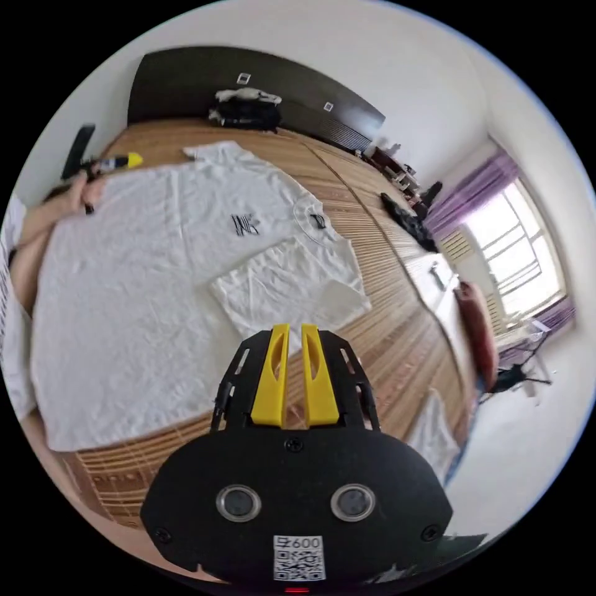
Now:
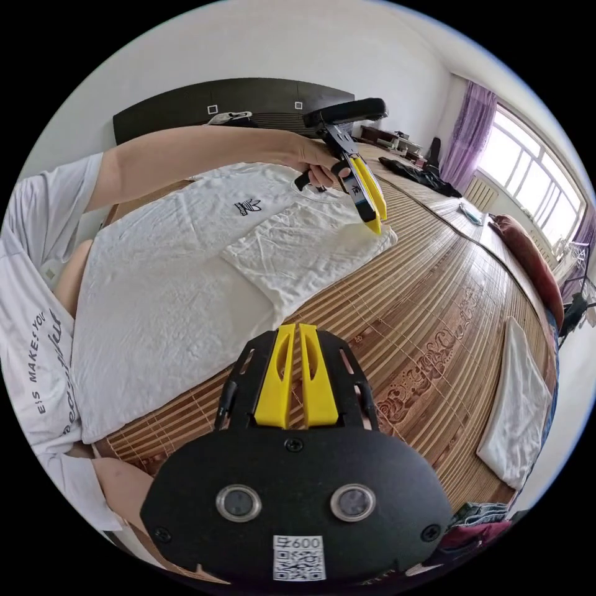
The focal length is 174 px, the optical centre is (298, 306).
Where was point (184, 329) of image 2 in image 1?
[167, 365]
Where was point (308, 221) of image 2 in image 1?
[301, 266]
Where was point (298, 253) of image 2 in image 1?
[284, 306]
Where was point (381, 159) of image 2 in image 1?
[383, 196]
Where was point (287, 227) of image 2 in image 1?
[280, 269]
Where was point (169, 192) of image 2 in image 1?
[162, 163]
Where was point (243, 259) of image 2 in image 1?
[232, 301]
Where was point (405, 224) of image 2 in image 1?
[380, 285]
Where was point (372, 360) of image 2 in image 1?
hidden
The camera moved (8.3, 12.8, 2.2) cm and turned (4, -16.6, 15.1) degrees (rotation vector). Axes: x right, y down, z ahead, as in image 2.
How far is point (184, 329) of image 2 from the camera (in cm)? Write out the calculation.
Same point in image 1: (167, 365)
Lens distortion: too large to triangulate
Estimated depth ≈ 26.5 cm
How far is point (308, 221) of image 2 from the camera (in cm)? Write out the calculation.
Same point in image 1: (301, 266)
Lens distortion: too large to triangulate
Estimated depth ≈ 40.7 cm
